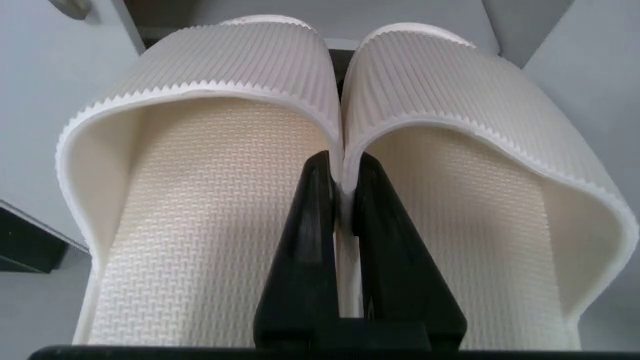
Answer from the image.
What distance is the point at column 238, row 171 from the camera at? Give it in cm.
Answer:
20.2
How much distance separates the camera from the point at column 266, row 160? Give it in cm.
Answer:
20.3
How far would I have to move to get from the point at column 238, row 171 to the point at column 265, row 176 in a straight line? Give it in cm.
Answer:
1.7
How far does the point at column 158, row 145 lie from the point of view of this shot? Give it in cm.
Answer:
20.0
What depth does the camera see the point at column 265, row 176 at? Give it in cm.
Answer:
20.1
